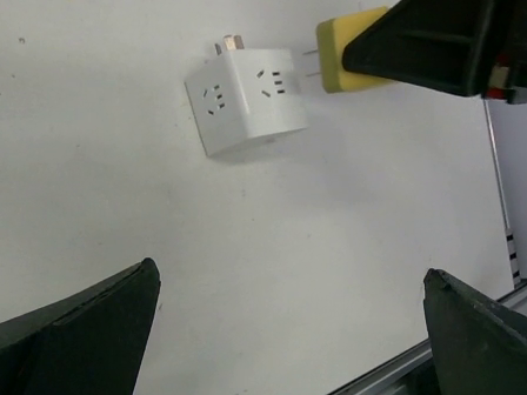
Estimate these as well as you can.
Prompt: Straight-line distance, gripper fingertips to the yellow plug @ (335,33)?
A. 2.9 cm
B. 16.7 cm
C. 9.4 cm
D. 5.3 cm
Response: B.

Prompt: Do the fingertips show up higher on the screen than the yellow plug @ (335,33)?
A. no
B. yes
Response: A.

